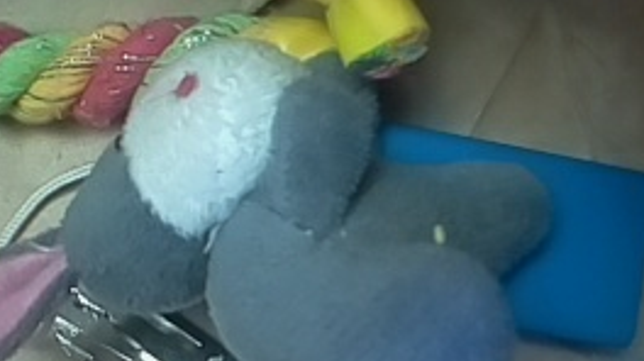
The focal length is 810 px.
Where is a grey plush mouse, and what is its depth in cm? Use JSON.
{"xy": [342, 269], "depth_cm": 8.7}
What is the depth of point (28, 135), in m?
0.15
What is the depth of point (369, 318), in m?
0.08
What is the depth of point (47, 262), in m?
0.11
